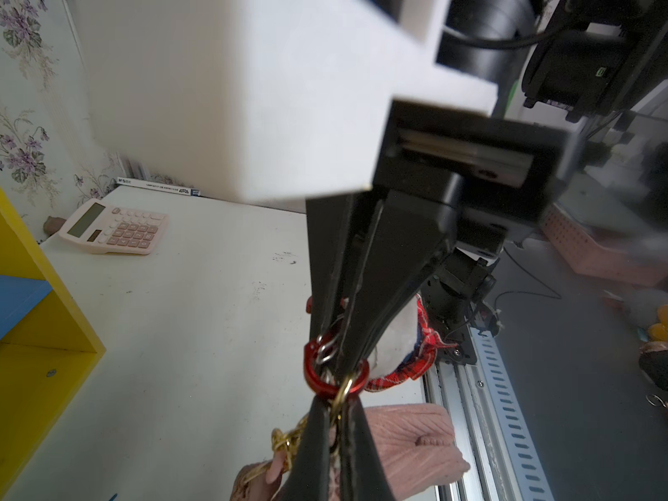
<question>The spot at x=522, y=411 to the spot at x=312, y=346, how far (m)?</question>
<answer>Measured in 3D, the distance from the spot at x=522, y=411 to the spot at x=312, y=346 is 0.459 m.</answer>
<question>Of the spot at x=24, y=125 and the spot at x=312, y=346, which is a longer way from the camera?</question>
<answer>Between the spot at x=24, y=125 and the spot at x=312, y=346, the greater distance from the camera belongs to the spot at x=24, y=125.</answer>
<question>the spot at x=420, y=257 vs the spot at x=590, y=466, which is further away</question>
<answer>Ranking the spot at x=420, y=257 and the spot at x=590, y=466 by depth, the farther comes out as the spot at x=590, y=466.</answer>
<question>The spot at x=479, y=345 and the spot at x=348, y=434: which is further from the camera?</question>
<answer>Of the spot at x=479, y=345 and the spot at x=348, y=434, the one farther from the camera is the spot at x=479, y=345.</answer>
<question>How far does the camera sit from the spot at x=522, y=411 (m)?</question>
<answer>The z-distance from the camera to the spot at x=522, y=411 is 0.410 m.</answer>
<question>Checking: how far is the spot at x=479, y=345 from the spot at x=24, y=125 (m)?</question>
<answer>Straight-line distance, the spot at x=479, y=345 to the spot at x=24, y=125: 0.891 m.</answer>
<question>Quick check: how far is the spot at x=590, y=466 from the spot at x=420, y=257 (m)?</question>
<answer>The estimated distance from the spot at x=420, y=257 to the spot at x=590, y=466 is 0.496 m.</answer>
